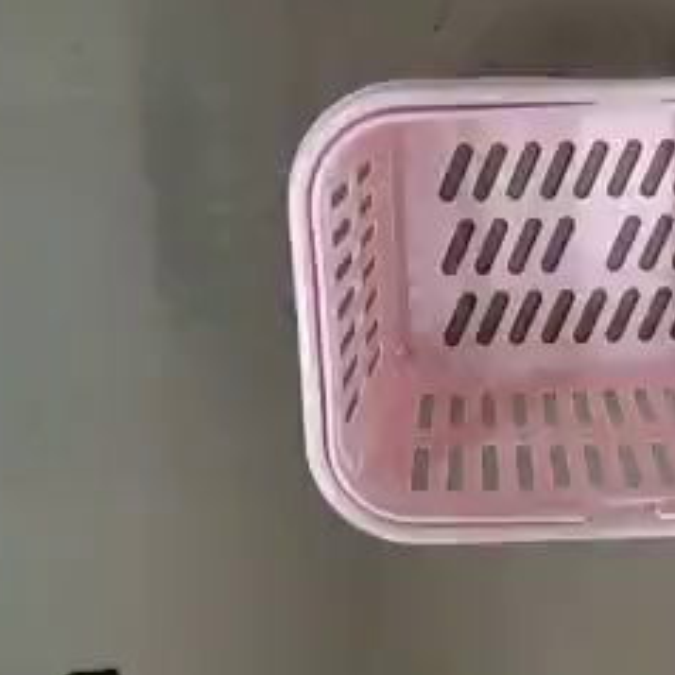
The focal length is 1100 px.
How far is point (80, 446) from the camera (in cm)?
63.3
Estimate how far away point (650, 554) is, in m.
0.657
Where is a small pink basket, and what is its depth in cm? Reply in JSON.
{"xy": [599, 307], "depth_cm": 61.7}
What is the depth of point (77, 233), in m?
0.601
